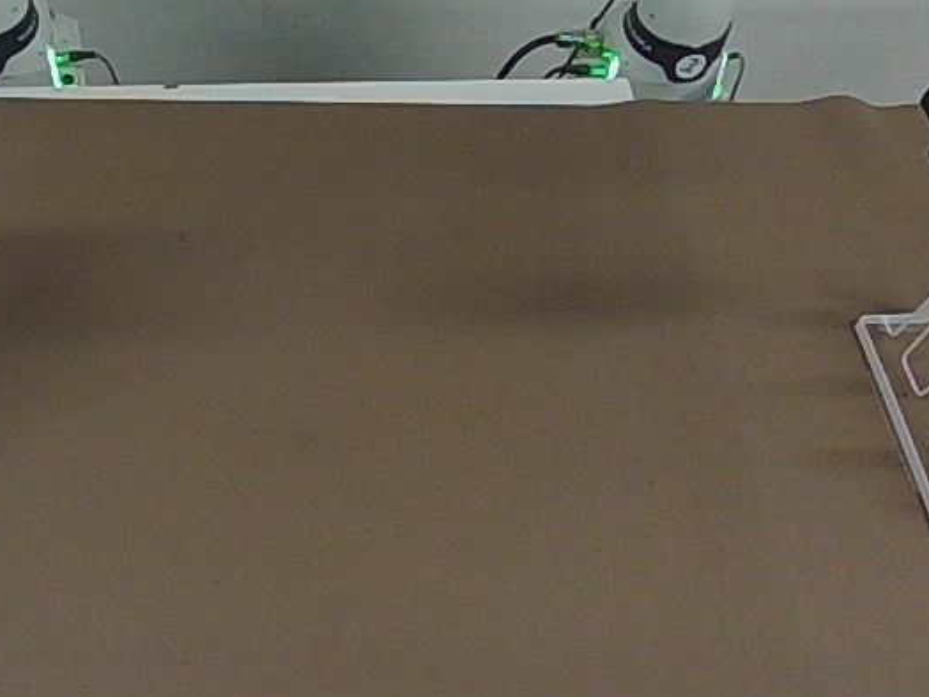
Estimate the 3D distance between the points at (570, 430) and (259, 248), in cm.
36.0
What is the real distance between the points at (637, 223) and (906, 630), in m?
0.458
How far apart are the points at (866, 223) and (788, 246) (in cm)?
9.4
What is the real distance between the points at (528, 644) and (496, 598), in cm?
4.5
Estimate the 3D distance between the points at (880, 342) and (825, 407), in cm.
9.8
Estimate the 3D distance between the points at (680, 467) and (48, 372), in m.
0.588
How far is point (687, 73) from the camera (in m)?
1.314
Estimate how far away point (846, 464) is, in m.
0.981
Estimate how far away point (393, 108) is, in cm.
124.3
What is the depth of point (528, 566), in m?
0.923
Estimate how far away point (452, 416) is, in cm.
100.9
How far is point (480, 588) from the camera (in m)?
0.912
